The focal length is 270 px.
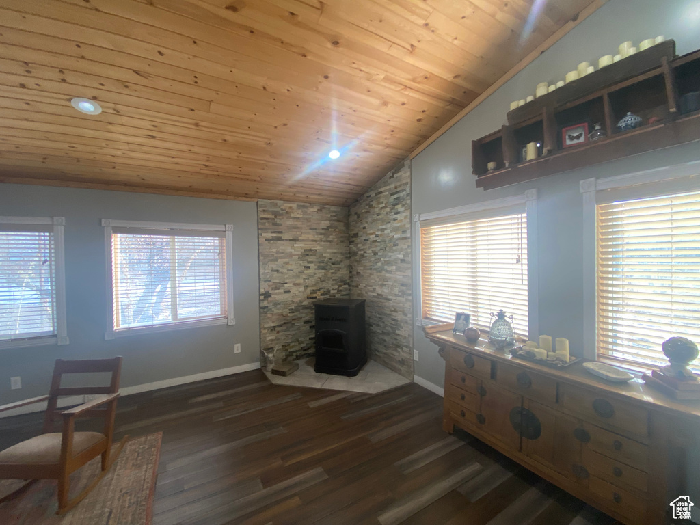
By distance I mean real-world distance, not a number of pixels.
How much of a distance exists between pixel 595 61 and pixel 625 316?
170cm

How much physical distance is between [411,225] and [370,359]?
2.10m

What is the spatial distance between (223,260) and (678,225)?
4.13m

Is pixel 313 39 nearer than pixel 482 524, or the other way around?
pixel 482 524

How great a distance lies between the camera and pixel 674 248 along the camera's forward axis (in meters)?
1.54

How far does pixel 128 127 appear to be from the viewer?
228 centimetres

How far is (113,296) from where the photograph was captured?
3.04 metres

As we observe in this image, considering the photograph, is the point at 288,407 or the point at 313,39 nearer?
the point at 313,39

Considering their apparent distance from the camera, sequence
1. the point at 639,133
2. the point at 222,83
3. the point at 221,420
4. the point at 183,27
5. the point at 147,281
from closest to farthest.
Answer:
the point at 639,133 < the point at 183,27 < the point at 222,83 < the point at 221,420 < the point at 147,281

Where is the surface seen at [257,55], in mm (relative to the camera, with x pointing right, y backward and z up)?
(-643, -1899, 1436)

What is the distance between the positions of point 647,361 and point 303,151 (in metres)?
3.17

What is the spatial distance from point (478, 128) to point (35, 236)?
14.7ft

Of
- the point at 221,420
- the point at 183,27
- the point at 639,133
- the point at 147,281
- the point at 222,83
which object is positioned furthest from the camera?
the point at 147,281

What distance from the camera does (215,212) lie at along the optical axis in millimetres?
3553

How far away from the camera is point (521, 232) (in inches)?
89.4

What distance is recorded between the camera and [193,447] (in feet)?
7.29

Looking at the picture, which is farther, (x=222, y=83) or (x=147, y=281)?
(x=147, y=281)

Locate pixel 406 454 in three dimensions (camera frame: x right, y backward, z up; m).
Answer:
(0.43, -2.11, -1.48)

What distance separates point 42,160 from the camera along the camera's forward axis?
2496mm

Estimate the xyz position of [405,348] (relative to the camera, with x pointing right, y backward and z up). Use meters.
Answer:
(0.70, -3.46, -1.09)

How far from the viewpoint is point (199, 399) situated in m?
2.99

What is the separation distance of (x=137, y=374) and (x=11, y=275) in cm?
153

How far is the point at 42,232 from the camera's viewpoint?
2.78 m
